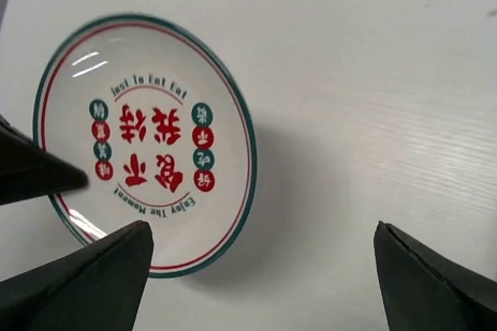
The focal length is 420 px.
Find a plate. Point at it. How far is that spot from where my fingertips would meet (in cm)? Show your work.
Where the fingertips would meet: at (262, 233), depth ≈ 14.9 cm
Plate: at (141, 105), depth ≈ 32.3 cm
Ahead = object depth - fingertip depth = 32.3 - 14.9 = 17.4 cm
Right of the fingertips ≈ -10.1 cm
Down from the fingertips ≈ -7.9 cm
Total distance = √(ahead² + right² + down²) = √(17.4² + (-10.1)² + (-7.9)²) = 21.6 cm
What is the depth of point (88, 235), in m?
0.356
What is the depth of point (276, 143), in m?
0.428
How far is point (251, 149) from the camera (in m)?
0.284
